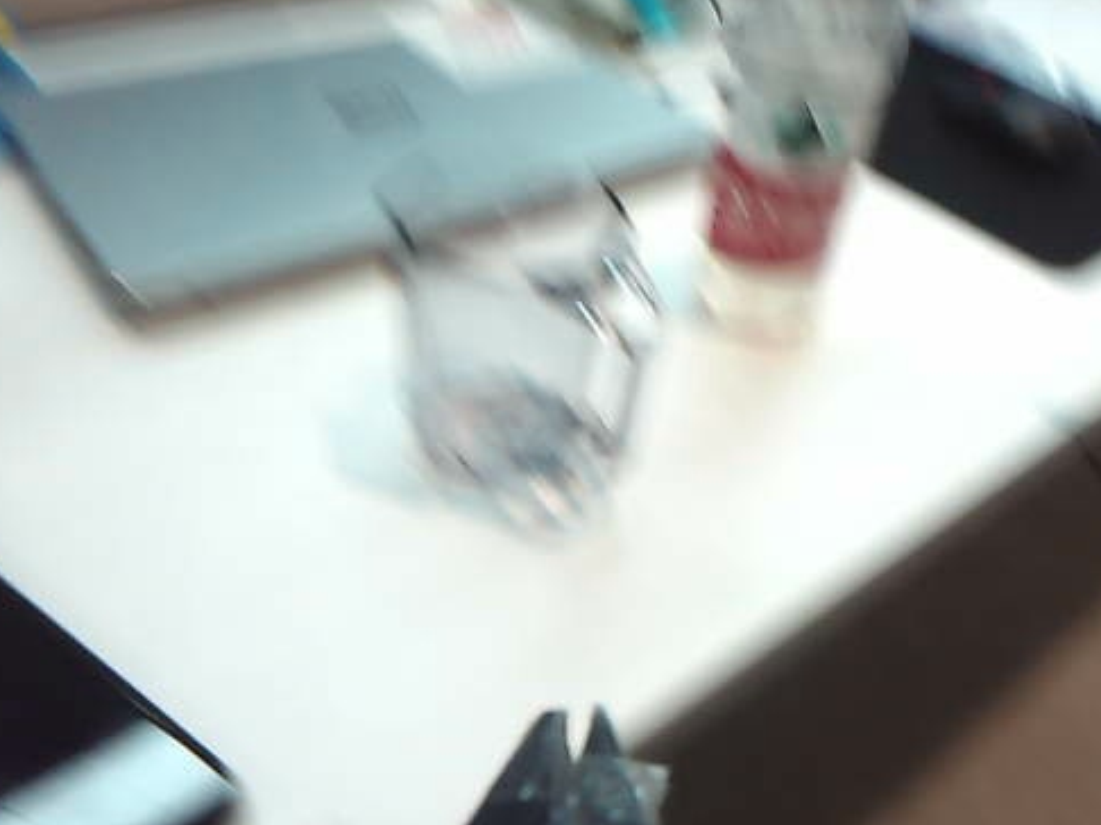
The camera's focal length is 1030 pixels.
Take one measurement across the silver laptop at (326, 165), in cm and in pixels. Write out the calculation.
Actual size ≈ 31.8 cm
Opposite edges: (58, 210), (672, 108)
Size in pixels = √((672 − 58)² + (210 − 108)²) = 622 px
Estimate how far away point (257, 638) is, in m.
0.317
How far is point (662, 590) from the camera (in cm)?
35.0
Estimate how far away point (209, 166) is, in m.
0.491
